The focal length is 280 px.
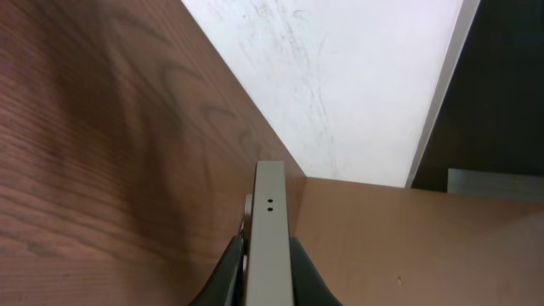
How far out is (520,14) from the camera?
14.01 inches

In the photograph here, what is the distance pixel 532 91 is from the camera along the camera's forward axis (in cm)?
48.4

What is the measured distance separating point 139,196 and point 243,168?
0.283 meters

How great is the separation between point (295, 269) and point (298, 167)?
935 mm

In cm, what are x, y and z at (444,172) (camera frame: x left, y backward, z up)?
(-54.1, -87.2, -5.9)

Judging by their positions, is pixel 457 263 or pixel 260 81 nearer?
pixel 260 81

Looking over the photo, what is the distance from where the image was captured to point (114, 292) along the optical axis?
33.7 cm

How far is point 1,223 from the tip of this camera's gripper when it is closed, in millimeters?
264

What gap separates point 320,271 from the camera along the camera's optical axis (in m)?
0.928

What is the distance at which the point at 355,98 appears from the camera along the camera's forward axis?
0.530 metres

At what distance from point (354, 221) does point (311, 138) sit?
38.5 centimetres

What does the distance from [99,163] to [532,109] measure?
0.731 meters

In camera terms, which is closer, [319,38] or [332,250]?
[319,38]

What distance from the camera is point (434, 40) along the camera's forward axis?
0.366m

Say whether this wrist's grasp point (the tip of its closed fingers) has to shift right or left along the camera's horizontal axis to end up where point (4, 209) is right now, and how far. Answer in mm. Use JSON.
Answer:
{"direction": "left", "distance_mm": 225}

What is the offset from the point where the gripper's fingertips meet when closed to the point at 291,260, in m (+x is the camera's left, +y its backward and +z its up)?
(-0.006, 0.020, 0.005)

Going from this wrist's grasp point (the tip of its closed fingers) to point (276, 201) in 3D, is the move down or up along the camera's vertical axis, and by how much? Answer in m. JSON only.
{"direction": "up", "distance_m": 0.017}

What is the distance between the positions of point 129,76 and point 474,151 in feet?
2.639

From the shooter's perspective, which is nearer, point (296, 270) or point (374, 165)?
point (296, 270)

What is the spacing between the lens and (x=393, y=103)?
51.9 cm

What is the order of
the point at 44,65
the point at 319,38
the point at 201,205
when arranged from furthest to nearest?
the point at 201,205, the point at 319,38, the point at 44,65

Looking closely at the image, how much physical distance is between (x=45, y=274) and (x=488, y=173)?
1.043m

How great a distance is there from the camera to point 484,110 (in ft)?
1.821

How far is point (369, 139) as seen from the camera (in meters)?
0.687

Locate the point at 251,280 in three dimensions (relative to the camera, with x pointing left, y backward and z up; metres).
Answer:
(0.006, -0.070, -0.032)

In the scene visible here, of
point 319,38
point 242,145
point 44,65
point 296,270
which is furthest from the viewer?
point 242,145

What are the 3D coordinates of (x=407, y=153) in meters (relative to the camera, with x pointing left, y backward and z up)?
(-0.344, -0.709, 0.000)
